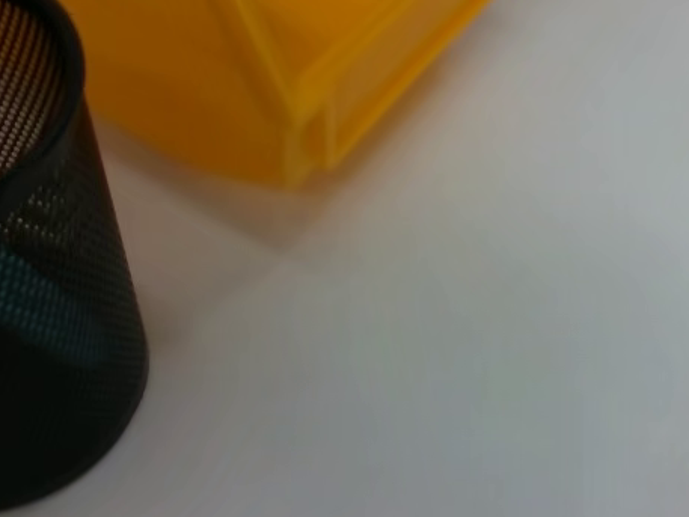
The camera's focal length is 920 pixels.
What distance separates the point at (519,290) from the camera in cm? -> 27.4
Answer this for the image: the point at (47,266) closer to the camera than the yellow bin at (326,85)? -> Yep.
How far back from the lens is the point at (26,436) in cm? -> 20.9
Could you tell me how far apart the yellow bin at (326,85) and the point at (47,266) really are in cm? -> 9.0
